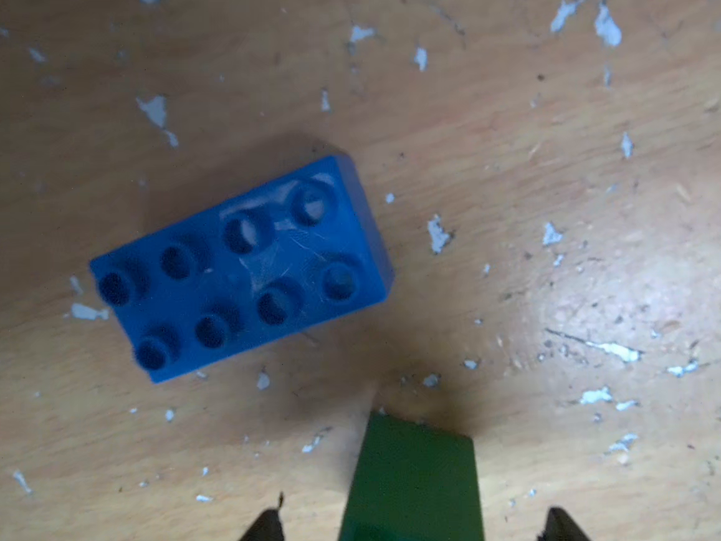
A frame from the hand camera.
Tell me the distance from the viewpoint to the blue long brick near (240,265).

Around 3.8 inches

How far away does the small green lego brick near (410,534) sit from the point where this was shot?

Around 3.4 inches

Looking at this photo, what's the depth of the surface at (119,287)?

Around 4.0 inches

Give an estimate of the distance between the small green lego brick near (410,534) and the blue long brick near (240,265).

Around 2.6 inches

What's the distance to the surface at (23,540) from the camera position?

Around 6.2 inches

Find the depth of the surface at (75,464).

Around 5.7 inches

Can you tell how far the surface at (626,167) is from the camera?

Around 3.7 inches

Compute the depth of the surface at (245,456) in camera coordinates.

Around 5.3 inches

